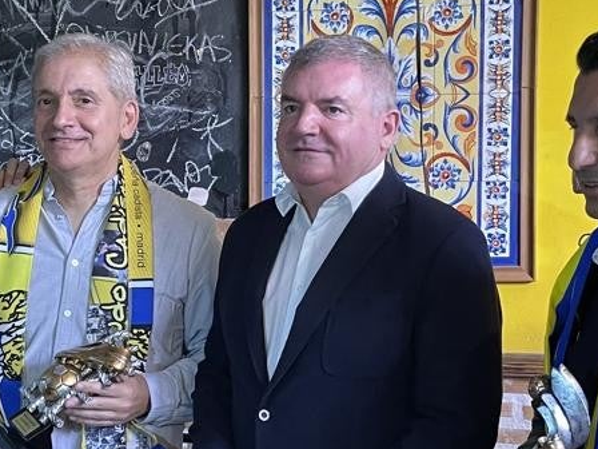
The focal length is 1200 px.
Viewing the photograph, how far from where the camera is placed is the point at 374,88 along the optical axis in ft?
6.19

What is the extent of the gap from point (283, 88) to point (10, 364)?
0.69 metres

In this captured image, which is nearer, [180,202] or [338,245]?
[338,245]

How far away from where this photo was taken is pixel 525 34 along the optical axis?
3308 mm

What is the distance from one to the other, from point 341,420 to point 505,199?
64.7 inches

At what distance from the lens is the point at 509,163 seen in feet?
11.0

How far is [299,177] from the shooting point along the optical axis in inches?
74.7

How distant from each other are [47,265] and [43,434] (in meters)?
0.34

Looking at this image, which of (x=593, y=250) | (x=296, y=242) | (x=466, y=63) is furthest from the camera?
(x=466, y=63)

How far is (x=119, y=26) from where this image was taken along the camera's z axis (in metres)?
3.46

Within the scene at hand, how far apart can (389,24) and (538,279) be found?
0.81 meters

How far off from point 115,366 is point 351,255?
44cm

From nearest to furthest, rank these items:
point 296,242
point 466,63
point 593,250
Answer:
point 593,250, point 296,242, point 466,63

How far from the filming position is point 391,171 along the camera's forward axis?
1995 mm

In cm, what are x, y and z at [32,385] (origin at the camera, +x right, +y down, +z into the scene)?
(-47, 28, 206)

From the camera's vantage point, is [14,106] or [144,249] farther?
[14,106]

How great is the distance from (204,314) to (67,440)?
0.34 m

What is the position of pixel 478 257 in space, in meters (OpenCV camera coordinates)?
(0.27, 0.05, 1.86)

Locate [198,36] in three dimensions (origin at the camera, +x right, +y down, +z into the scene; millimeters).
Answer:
(-287, -529, 3417)

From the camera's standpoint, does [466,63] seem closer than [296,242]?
No

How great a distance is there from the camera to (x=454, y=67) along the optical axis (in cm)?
335

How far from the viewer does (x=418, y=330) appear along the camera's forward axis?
1818mm

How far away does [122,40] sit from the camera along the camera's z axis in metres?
3.46
